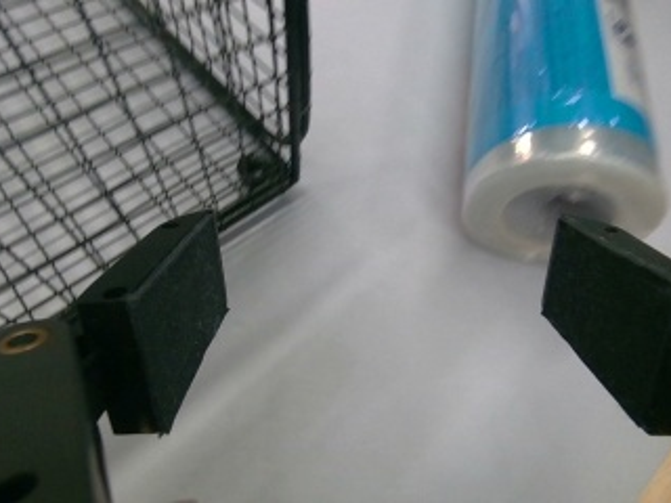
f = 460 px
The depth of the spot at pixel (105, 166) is 17.7 centimetres.
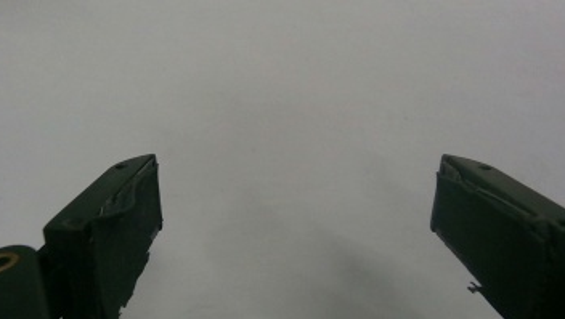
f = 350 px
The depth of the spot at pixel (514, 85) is 18.9 centimetres.
